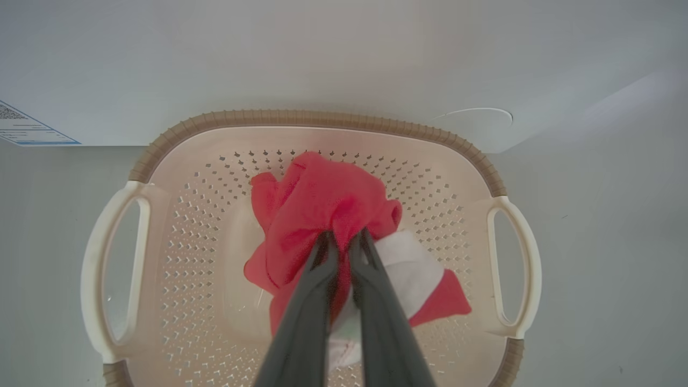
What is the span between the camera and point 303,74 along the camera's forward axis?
0.177m

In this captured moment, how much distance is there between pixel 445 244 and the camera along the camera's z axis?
244 millimetres

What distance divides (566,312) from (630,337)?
0.435ft

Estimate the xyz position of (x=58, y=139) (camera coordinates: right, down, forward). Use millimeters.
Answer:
(-280, -48, 241)

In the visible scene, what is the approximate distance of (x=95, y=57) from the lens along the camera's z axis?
0.145m

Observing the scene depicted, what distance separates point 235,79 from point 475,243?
22.5cm

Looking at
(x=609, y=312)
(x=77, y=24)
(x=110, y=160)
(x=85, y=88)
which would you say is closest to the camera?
(x=77, y=24)

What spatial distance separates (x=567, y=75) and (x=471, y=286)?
0.602 ft

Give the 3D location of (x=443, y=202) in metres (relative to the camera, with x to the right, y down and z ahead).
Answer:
(0.091, 0.013, 0.241)

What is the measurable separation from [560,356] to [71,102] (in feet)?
2.047

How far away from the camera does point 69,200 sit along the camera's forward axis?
285 millimetres

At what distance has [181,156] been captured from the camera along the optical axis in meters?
0.188

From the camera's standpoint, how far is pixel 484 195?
21.1 cm

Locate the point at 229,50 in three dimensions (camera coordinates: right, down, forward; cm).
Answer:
(-6.7, -8.0, 15.0)

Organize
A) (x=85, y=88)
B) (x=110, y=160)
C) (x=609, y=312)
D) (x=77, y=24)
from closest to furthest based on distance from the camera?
(x=77, y=24) < (x=85, y=88) < (x=110, y=160) < (x=609, y=312)

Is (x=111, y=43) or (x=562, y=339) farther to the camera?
(x=562, y=339)

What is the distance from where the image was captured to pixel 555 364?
35.4 centimetres

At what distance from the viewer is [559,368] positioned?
0.353 m

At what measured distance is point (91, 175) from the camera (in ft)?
0.966

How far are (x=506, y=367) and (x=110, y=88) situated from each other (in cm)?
33.8

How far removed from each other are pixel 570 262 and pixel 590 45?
0.378 meters

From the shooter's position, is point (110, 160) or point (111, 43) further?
point (110, 160)

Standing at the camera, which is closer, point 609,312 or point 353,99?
point 353,99
